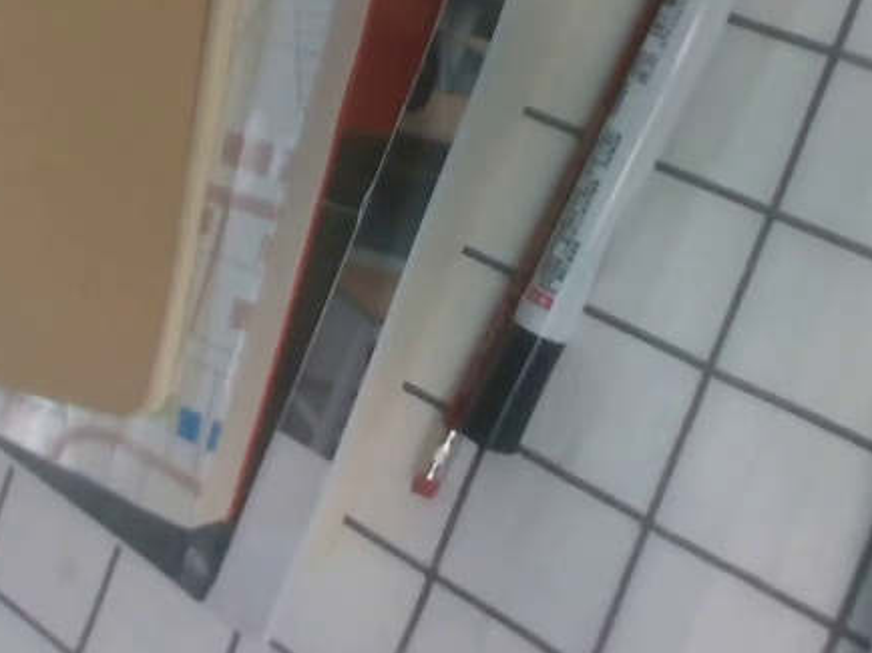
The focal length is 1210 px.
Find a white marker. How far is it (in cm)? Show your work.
Pixel: (702, 1)
Opposite edges: (589, 157), (643, 183)
Size in pixels = √((643 − 589)² + (183 − 157)²) = 60 px
True size ≈ 1.4 cm
Distance from the camera = focal length × true size / size in pixels = 1210 × 1.4 / 60 = 28.2 cm
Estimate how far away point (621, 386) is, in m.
0.30
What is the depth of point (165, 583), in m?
0.35
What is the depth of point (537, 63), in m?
0.30
